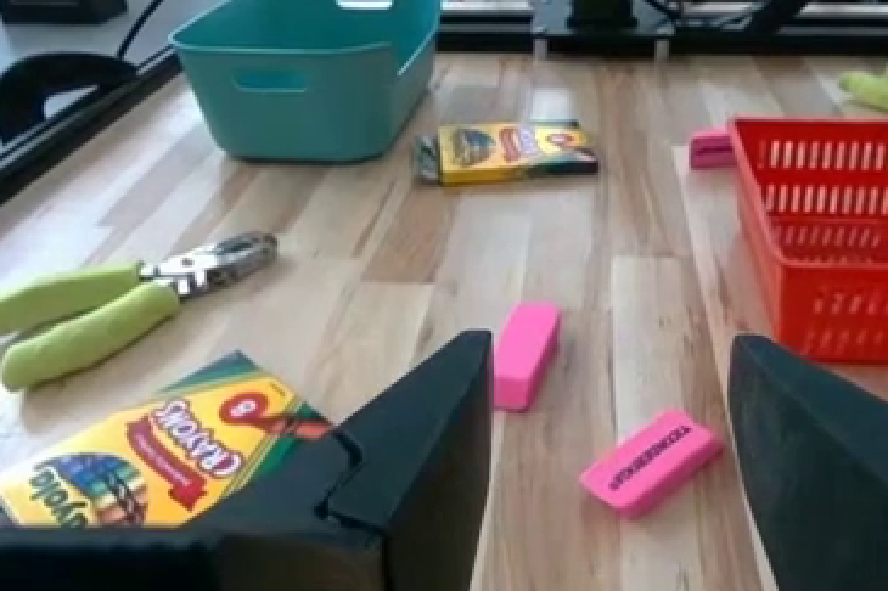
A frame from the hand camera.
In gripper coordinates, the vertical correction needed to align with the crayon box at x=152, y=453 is 11 cm down.
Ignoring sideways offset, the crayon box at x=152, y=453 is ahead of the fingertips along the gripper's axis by 15 cm.
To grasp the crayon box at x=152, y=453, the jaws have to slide left.
